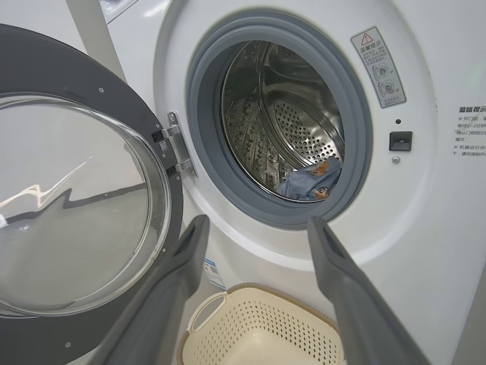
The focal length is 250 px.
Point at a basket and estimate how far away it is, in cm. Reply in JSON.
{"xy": [263, 328], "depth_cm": 55.1}
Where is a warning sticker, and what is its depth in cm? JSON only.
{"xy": [369, 43], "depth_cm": 24.6}
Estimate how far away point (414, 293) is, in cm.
32.4
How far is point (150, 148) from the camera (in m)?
0.462
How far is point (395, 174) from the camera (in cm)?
29.1
